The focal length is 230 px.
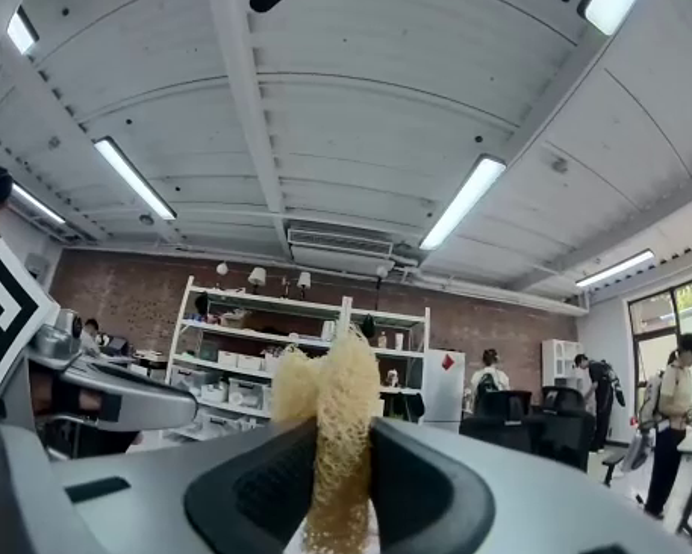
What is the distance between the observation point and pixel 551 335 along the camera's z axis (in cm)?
310.3

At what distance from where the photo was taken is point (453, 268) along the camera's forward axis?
3071 millimetres

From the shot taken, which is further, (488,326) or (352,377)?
(488,326)

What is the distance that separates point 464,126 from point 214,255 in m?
3.432

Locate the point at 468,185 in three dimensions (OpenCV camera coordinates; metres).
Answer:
(0.857, -0.663, 1.476)

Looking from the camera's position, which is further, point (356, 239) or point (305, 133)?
point (356, 239)

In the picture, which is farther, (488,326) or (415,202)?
(488,326)

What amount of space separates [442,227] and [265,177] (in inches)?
65.61

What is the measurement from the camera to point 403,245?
2.788m

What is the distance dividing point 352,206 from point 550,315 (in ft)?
12.785

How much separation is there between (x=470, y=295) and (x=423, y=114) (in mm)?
2492

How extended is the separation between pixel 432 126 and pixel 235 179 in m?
1.931

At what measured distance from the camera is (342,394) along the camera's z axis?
0.093m

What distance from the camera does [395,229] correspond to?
2.569 m

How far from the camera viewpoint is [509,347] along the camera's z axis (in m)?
2.928

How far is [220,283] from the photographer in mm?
3117

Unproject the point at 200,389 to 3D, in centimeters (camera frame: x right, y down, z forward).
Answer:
(-124.9, 93.2, 159.7)

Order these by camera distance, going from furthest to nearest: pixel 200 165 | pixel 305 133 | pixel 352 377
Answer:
pixel 200 165, pixel 305 133, pixel 352 377

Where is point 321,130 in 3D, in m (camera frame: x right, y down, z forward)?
(-0.189, -1.171, 1.693)

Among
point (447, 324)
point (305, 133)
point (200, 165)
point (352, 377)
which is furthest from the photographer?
point (447, 324)

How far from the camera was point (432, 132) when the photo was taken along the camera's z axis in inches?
60.92

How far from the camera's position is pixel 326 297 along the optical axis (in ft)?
10.108

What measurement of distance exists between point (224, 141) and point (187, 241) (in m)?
2.192
